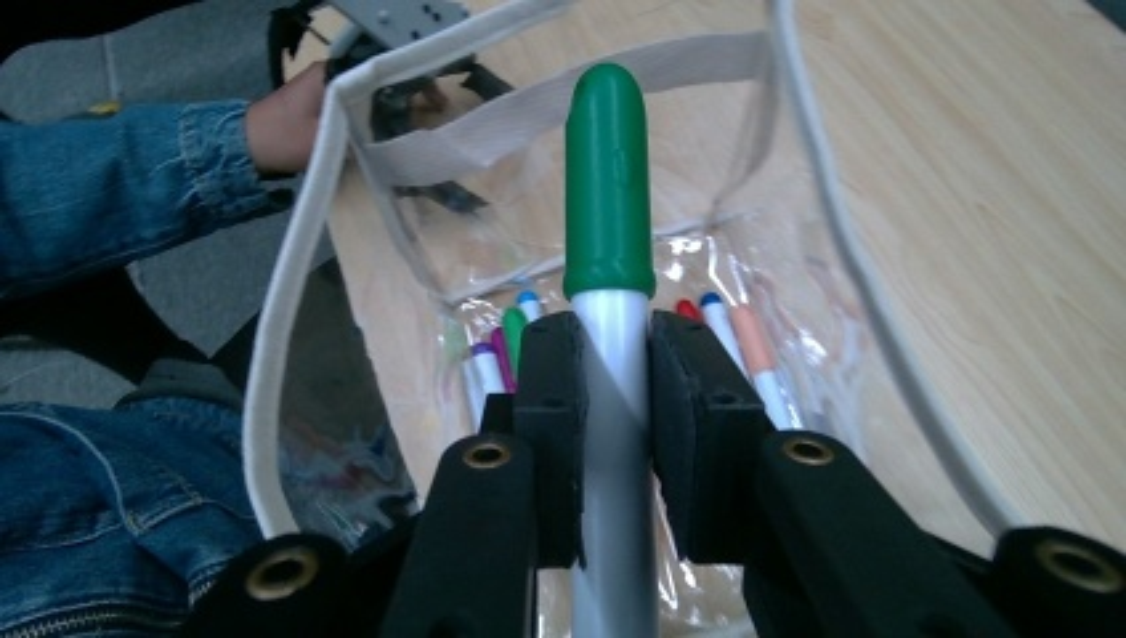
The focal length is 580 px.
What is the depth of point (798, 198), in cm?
40.1
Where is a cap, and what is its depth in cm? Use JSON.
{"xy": [609, 187], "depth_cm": 11.4}
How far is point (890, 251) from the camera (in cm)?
38.0
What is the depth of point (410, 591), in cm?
5.1
